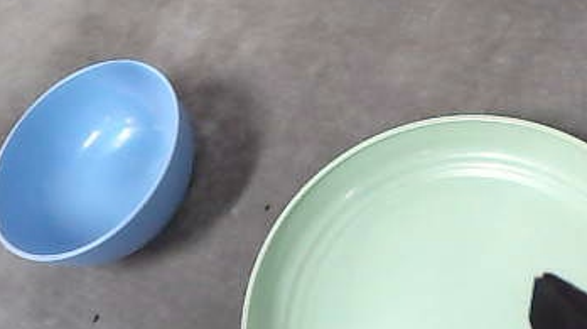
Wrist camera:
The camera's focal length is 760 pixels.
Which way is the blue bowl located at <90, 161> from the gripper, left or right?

Confirmed: left.

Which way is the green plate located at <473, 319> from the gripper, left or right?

Confirmed: right.

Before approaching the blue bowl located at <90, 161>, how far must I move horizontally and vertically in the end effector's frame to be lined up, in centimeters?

The gripper should go 10.8 cm left and 13.9 cm down.

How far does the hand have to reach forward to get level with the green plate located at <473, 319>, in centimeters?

Close to 18.9 cm.

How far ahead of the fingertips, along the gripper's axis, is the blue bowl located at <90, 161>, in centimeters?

Still 36.0 cm.

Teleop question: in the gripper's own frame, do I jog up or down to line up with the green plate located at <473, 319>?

Go down.

